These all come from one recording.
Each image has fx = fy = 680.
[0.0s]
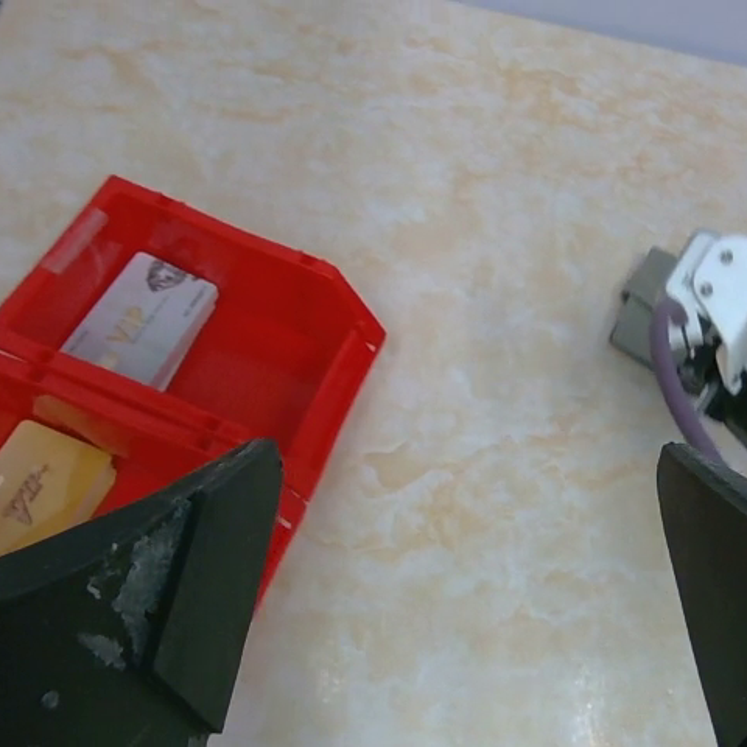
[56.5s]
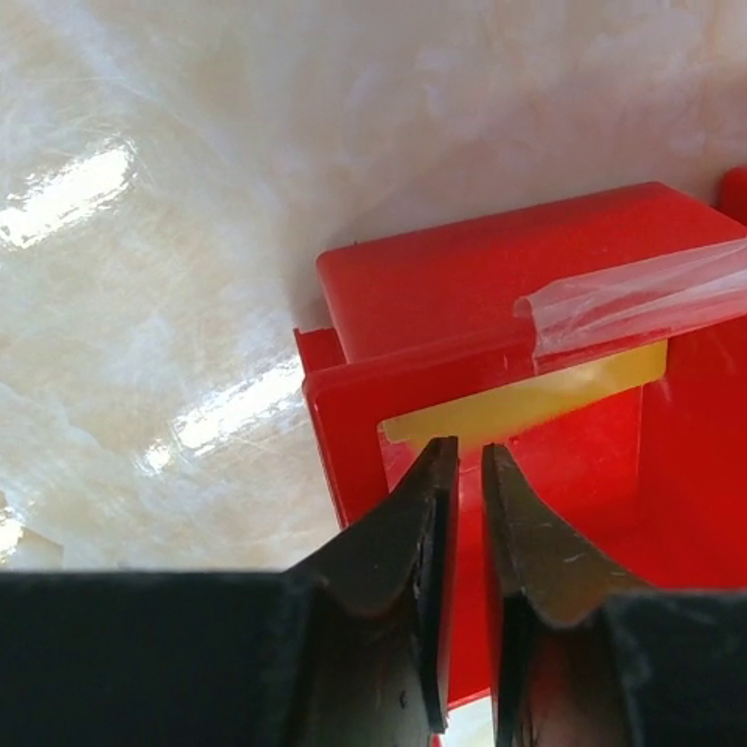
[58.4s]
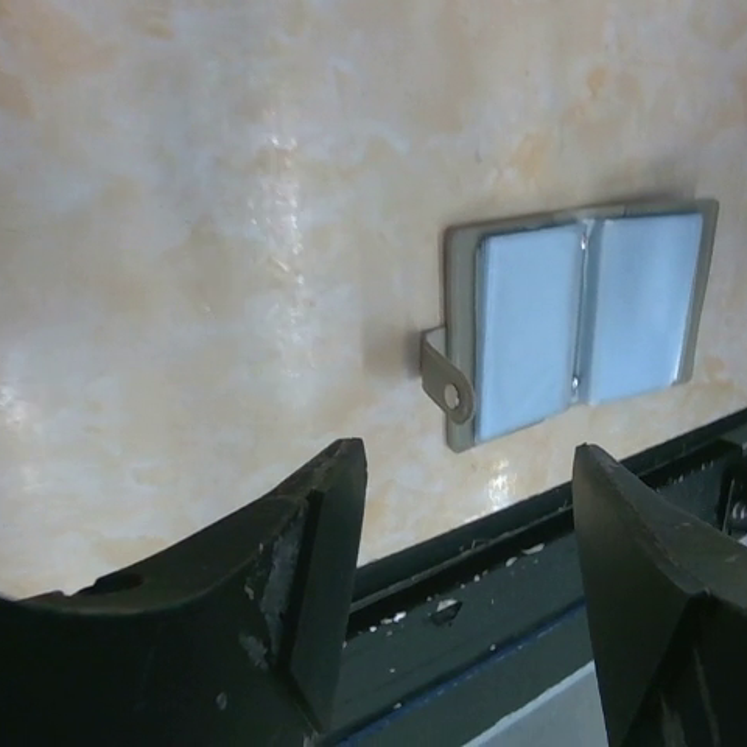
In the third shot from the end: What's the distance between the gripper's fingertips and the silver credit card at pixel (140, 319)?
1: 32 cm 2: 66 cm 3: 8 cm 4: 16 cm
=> 1
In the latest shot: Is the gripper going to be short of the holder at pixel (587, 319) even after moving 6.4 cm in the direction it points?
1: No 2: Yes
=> 2
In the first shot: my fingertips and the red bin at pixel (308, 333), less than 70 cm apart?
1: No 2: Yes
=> 2
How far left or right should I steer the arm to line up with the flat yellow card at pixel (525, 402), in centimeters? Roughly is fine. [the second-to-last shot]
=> 2 cm to the right
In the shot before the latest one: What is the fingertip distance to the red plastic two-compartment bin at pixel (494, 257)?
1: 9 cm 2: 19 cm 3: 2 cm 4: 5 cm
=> 4
